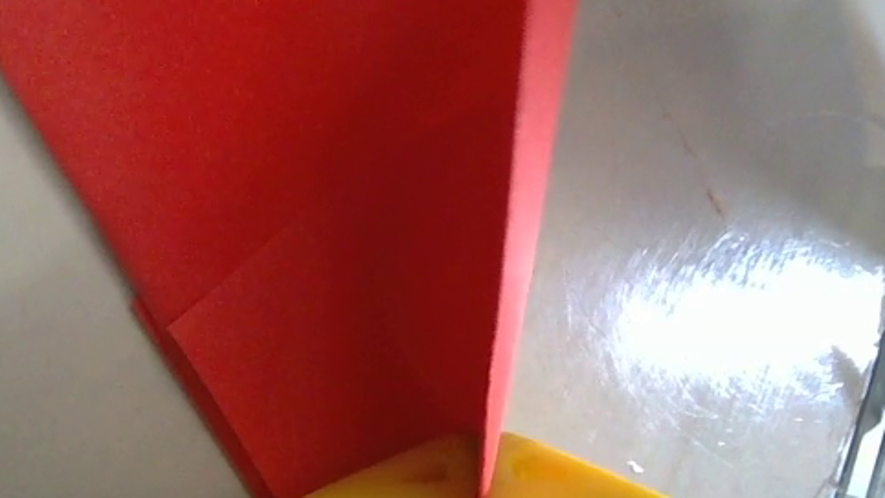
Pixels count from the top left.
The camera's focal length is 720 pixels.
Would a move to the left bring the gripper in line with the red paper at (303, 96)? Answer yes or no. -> Yes
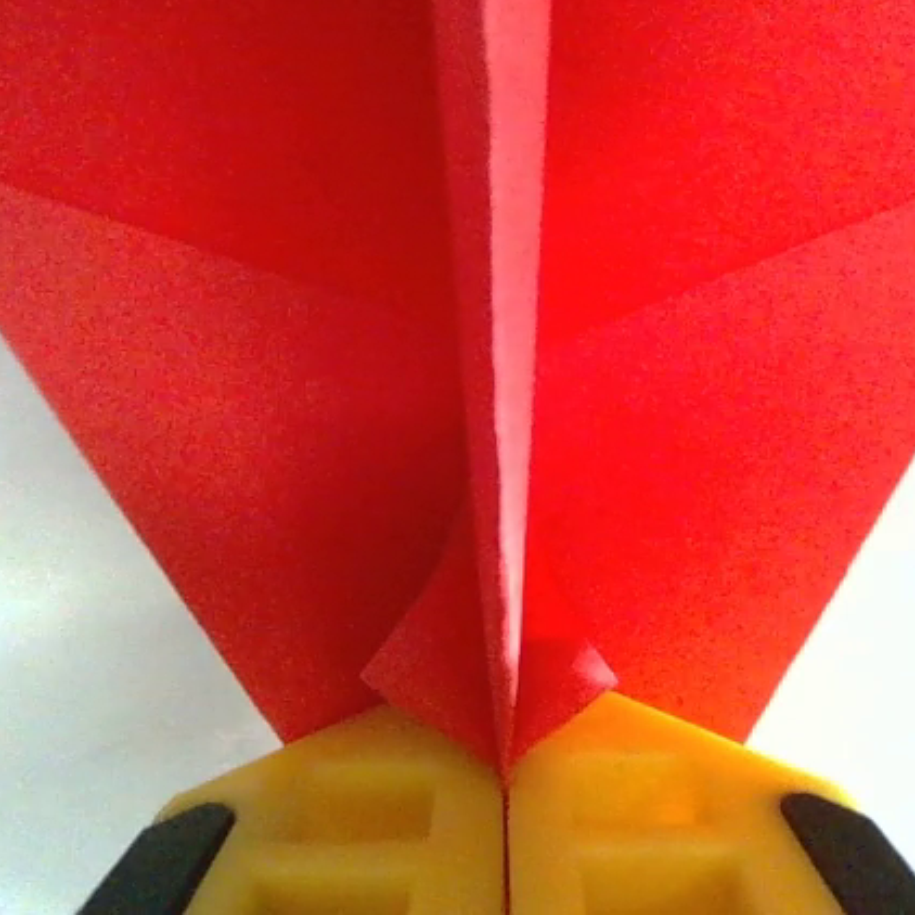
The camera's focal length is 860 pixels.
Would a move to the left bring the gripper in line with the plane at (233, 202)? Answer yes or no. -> Yes
